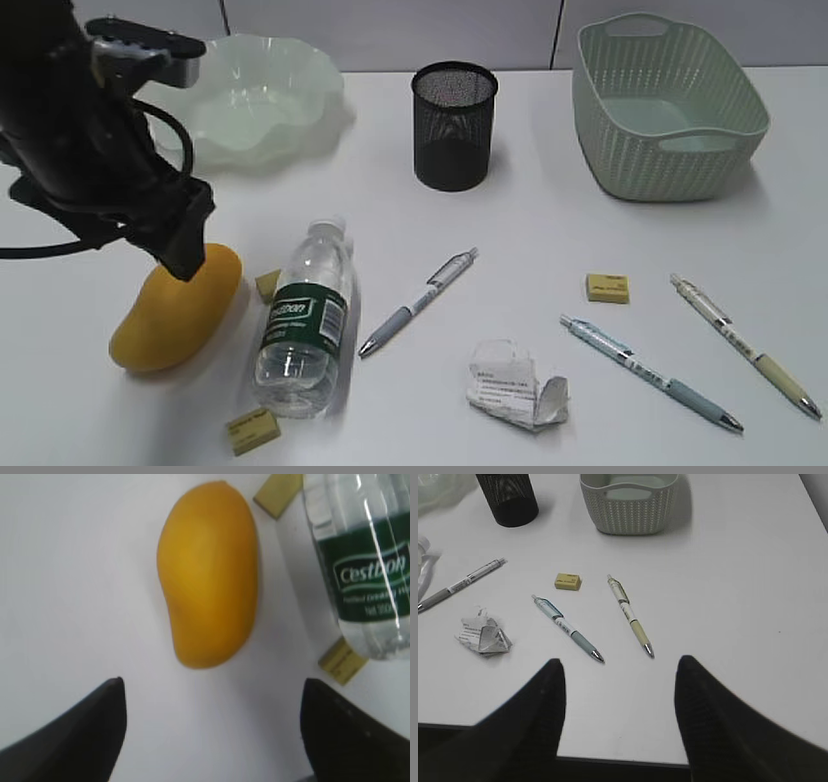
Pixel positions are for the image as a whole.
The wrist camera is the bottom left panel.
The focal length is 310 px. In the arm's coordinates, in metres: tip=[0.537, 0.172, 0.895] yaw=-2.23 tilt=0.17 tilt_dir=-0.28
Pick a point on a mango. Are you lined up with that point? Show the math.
Mango: at (208, 573)
Going straight down, the gripper lands at: (217, 644)
Error right in the image ~ -0.004 m
Error up in the image ~ 0.043 m
Image right, in the arm's axes = (cos(yaw), sin(yaw)) = (cos(-2.23), sin(-2.23)) = (-0.612, -0.790)
Image up, in the arm's axes = (-sin(yaw), cos(yaw)) = (0.790, -0.612)
Move = error right * image right + error up * image up = -0.004 * (-0.612, -0.790) + 0.043 * (0.790, -0.612) = (0.036, -0.023) m
Goal = tip + move = (0.537, 0.172) + (0.036, -0.023) = (0.573, 0.149) m
Length of the move = sqrt(0.036**2 + (-0.023)**2) = 0.043 m
Lined up (within 0.02 m)? 0.043 >= 0.02, so no
